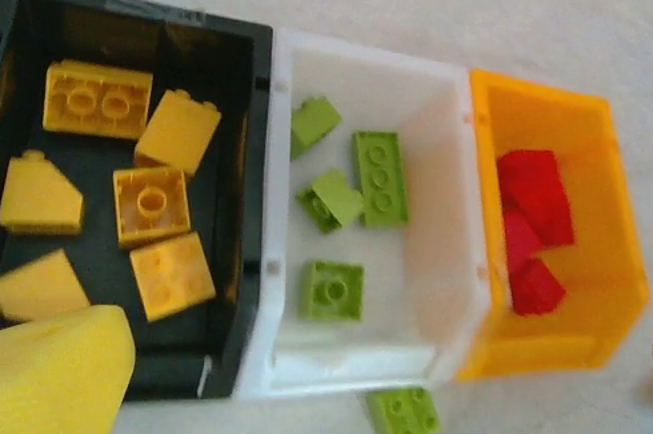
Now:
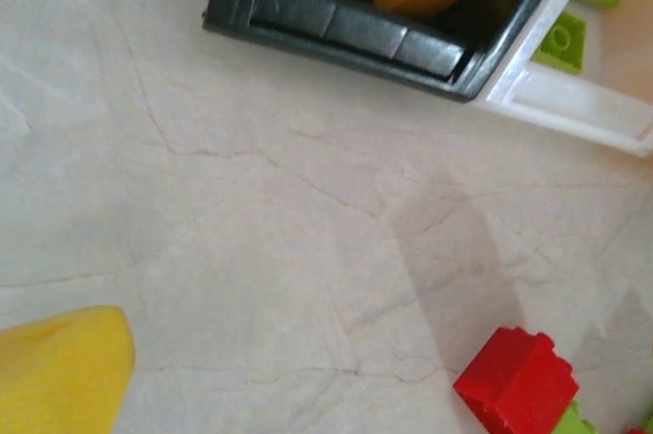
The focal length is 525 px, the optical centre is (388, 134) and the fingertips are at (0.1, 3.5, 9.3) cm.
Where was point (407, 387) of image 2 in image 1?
out of view
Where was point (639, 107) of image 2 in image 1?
[414, 352]
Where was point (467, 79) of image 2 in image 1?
[213, 386]
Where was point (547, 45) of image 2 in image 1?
[323, 298]
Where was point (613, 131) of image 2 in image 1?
[396, 378]
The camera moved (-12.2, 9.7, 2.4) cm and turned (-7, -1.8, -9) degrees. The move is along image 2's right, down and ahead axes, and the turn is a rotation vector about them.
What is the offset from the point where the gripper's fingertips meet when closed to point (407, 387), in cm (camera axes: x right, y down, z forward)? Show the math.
In image 1: out of view, so can't triangulate
Estimated depth ≈ 23.3 cm
Right of the camera = (x - centre x) * depth / focal length = (407 - 388) * 23.3 / 525 = 0.8 cm
Down from the camera = (y - centre y) * depth / focal length = (387 - 134) * 23.3 / 525 = 11.2 cm
From the fingertips = (right, down, depth) - fingertips = (0.8, 11.2, 23.3) - (0.1, 3.5, 9.3) = (0.7, 7.7, 14.0) cm
Is that point where the fingertips would close? no
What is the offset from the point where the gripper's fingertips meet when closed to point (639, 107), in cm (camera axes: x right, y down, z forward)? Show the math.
In image 1: (414, 352)
Lens distortion: small
Without the rotation = (414, 352) rotated by (7, 1.8, 9) degrees = (401, 283)
Parallax in x = 401 - 639 = -238 px
Pixels from centre = 401 - 388 = 13 px
Depth = (focal length * move right - pixels from centre * move ahead) / parallax = (525 * (-12.2) - 13 * 2.4) / (-238) = (-6405 - 31.2) / (-238) = -6436.2 / (-238) = 27.0 cm
Right of the camera = (x - centre x) * depth / focal length = (639 - 388) * 27.0 / 525 = 12.9 cm
Down from the camera = (y - centre y) * depth / focal length = (107 - 134) * 27.0 / 525 = -1.4 cm
From the fingertips = (right, down, depth) - fingertips = (12.9, -1.4, 27.0) - (0.1, 3.5, 9.3) = (12.8, -4.9, 17.7) cm
Is that point where the fingertips would close? no
